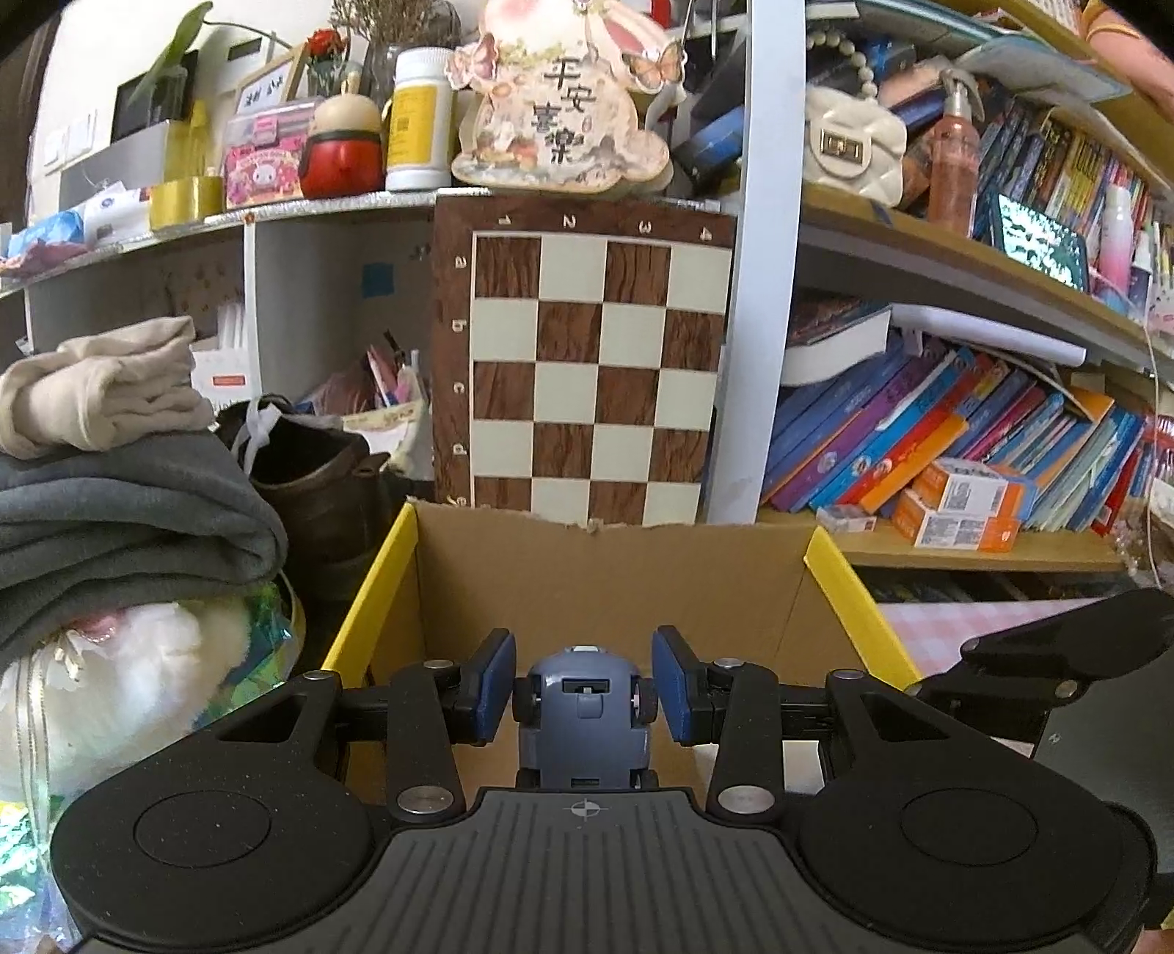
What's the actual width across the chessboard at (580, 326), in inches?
5.7 in

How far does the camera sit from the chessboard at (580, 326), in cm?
25.4 cm

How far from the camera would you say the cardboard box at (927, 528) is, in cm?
45.0 cm

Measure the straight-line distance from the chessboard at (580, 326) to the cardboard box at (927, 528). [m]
0.396 m

